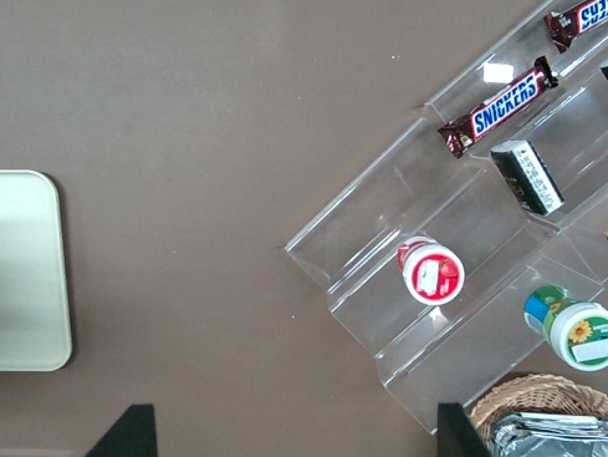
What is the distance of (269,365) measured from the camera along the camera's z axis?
2.107 feet

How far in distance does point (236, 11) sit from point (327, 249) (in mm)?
298

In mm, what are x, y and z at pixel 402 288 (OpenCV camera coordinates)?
(119, 72, 590)

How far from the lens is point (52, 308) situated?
64.9 centimetres

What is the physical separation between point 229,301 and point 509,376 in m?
0.37

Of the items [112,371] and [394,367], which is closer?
[394,367]

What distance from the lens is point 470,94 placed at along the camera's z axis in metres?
0.57

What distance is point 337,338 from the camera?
63.2 centimetres

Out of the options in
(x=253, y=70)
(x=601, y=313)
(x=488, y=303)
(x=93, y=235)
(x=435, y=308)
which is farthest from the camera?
(x=93, y=235)

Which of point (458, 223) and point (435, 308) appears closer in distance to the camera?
point (435, 308)

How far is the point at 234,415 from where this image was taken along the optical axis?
0.66 metres

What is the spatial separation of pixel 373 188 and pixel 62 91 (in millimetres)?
388

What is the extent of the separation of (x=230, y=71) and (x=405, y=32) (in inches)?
8.26

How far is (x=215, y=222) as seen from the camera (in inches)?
24.48

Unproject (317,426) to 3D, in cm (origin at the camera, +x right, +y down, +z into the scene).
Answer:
(1.8, 26.3, 65.1)

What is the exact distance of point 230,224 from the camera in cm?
62.1

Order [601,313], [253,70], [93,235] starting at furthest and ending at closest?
1. [93,235]
2. [253,70]
3. [601,313]

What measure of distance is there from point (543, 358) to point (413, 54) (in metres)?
0.42

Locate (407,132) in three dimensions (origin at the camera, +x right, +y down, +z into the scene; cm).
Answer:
(12.4, -11.5, 58.8)

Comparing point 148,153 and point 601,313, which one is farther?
point 148,153

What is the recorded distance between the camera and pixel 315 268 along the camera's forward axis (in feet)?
2.02

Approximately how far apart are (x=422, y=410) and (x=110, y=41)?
0.56 m

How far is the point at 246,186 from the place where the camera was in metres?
0.61
